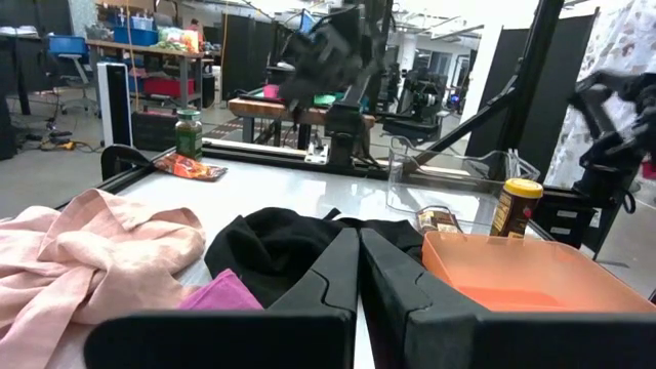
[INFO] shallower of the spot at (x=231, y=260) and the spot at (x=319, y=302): the spot at (x=319, y=302)
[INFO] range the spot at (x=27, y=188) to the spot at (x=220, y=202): 2290 mm
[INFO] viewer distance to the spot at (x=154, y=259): 325 mm
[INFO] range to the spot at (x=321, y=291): 64 mm
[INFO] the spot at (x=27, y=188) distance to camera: 2059 mm
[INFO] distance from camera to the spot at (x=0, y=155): 2393 mm
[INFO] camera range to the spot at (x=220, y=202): 550 mm
